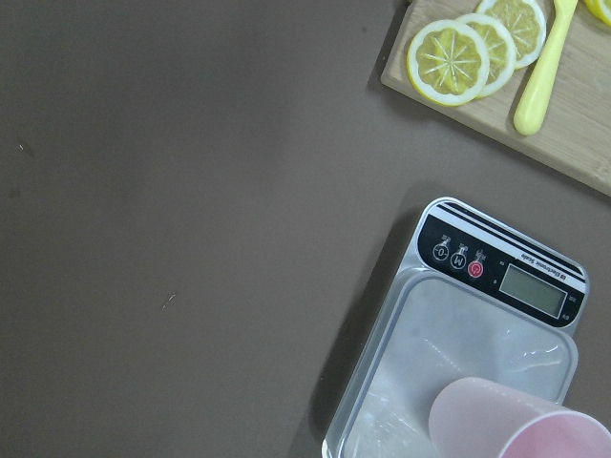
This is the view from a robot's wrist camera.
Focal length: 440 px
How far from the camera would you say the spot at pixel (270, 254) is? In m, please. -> It's roughly 0.304 metres from the lens.
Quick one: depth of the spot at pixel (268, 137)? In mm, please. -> The depth is 303 millimetres.
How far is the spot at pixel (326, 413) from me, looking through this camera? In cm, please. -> Depth: 31.3 centimetres.
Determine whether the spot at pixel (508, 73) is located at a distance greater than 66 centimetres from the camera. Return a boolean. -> false
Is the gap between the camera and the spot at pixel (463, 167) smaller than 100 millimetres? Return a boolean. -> false
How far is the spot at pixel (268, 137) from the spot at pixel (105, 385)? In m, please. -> Roughly 0.193 metres.
